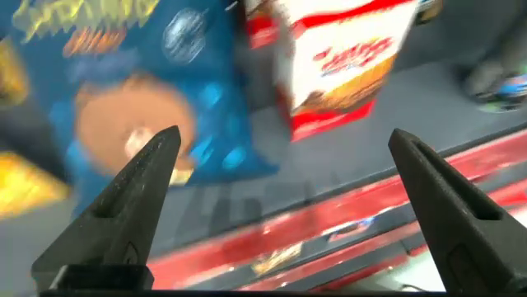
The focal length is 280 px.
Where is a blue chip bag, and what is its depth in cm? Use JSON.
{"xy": [128, 58], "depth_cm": 18.4}
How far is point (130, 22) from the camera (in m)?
0.180
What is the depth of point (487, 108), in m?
0.328
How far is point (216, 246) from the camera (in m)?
0.253
